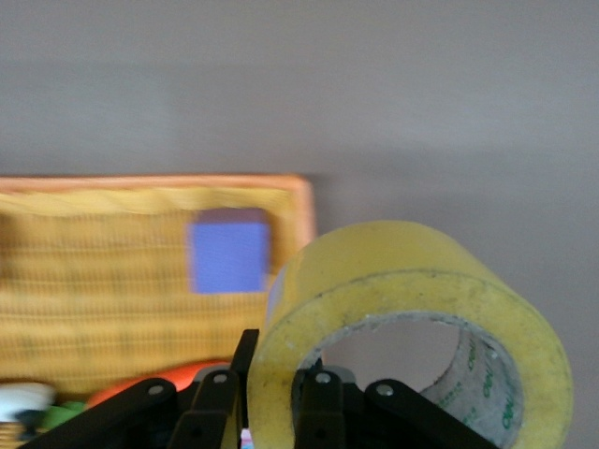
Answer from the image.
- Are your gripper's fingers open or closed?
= They are closed on the wall of a roll of tape.
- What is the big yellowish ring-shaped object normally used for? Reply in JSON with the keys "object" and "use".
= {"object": "roll of tape", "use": "sealing boxes and sticking things together"}
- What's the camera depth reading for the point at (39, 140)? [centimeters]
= 32.3
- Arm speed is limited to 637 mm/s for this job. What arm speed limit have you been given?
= 637 mm/s
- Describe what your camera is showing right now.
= A roll of yellowish packing tape is held by my black gripper fingers in the foreground. Behind it, on a plain grey surface, is a yellow woven basket with an orange-brown rim, holding a blue-purple block and some partly visible orange-red, green and white items.
